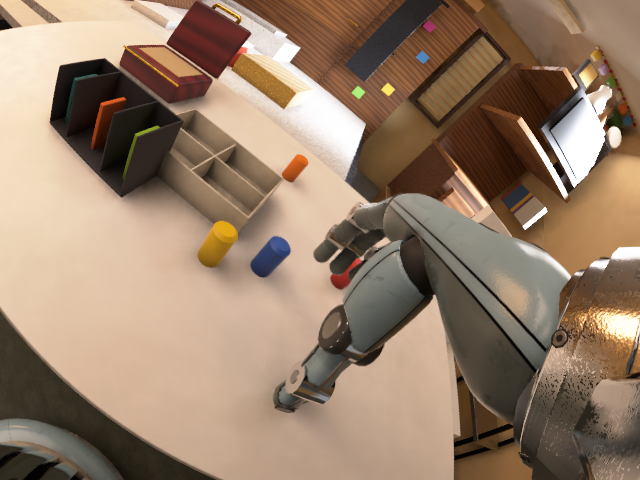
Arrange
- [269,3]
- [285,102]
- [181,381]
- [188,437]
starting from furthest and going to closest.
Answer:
1. [269,3]
2. [285,102]
3. [181,381]
4. [188,437]

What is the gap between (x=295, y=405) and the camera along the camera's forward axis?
0.135 meters

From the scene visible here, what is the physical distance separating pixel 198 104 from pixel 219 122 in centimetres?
6.8

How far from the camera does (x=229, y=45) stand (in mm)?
493

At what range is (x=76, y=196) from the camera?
9.25 inches

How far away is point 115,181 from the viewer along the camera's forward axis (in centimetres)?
28.0

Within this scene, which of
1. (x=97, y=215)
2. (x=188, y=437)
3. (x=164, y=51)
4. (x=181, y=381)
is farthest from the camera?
(x=164, y=51)

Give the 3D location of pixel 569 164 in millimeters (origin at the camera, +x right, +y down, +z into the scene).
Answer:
(1844, -558, 1490)

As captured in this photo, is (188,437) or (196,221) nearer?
(188,437)

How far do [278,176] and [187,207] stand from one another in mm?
164

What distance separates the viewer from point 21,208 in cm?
17.7

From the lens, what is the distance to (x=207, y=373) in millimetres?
235

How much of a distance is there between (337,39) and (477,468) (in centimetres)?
367.2

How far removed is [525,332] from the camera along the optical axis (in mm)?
47

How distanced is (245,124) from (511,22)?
10.781ft

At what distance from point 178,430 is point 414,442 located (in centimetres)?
32.7

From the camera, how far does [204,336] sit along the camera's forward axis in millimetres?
258

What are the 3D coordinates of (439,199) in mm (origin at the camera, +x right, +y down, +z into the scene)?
(881, -299, 1967)

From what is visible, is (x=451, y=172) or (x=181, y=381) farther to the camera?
(x=451, y=172)

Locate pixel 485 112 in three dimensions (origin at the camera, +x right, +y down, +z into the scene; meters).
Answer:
(1.588, -1.223, 2.233)

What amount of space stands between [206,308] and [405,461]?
0.332m

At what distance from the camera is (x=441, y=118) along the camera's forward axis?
2.803 meters

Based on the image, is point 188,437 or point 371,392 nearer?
point 188,437
